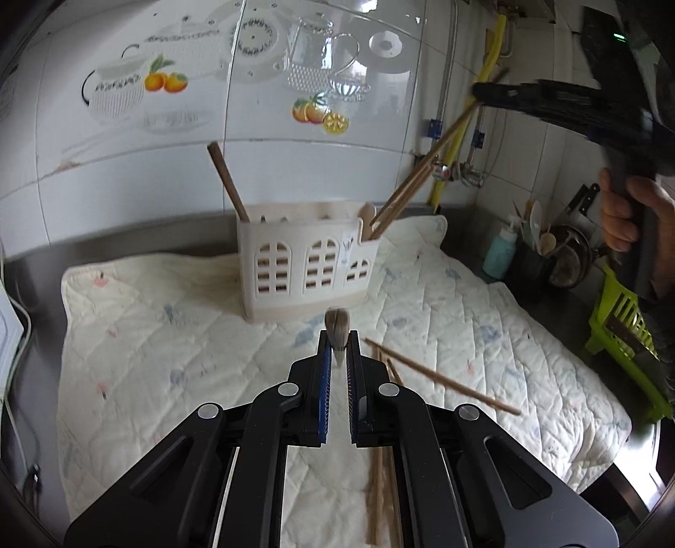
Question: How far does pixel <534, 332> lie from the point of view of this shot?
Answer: 38.5 cm.

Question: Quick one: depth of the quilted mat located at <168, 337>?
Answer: 27.4 cm.

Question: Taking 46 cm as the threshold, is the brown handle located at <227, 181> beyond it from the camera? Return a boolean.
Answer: False

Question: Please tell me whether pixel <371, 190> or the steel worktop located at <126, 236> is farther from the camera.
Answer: Pixel <371, 190>.

